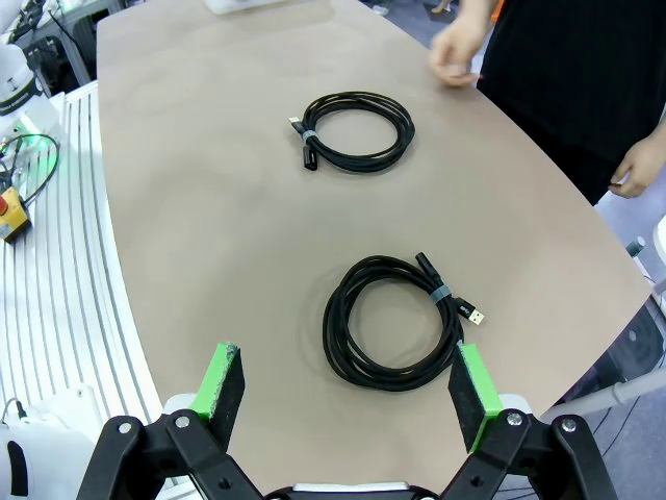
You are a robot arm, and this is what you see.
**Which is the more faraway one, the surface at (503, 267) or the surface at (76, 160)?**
the surface at (76, 160)

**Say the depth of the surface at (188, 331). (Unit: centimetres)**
35.1 cm

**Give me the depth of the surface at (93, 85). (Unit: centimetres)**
80.8 cm

